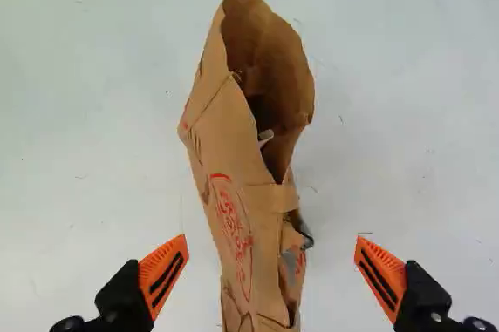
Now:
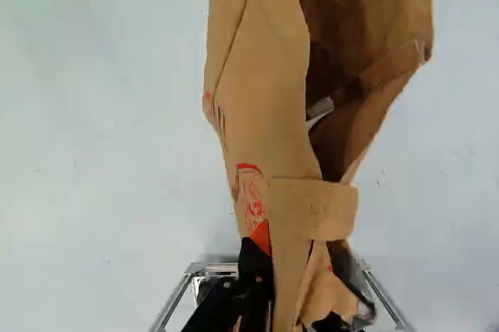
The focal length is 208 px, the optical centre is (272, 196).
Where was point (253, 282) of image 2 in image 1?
on the gripper
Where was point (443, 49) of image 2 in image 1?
[480, 108]
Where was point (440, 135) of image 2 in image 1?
[484, 212]
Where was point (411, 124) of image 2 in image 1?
[446, 202]
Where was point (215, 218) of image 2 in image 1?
[203, 330]
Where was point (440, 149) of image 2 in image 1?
[486, 228]
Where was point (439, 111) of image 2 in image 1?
[480, 183]
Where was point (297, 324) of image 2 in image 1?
on the gripper
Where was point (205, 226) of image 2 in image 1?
out of view
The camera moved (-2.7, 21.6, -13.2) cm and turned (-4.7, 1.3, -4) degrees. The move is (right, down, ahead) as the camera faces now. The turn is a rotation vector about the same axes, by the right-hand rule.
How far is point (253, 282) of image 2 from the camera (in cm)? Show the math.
Same point in image 1: it moves with the camera, so can't triangulate
Depth: about 12.4 cm
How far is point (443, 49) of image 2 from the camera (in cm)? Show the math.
Same point in image 1: (480, 108)
Lens distortion: too large to triangulate
Depth: about 55.8 cm
